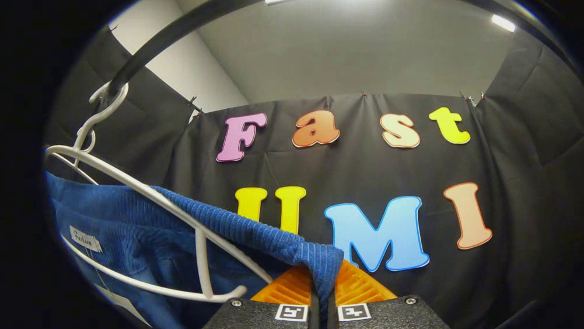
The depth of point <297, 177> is 77.9 cm.
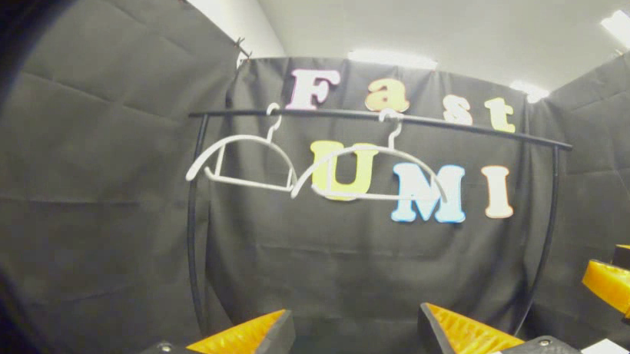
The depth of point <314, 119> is 121.3 cm.
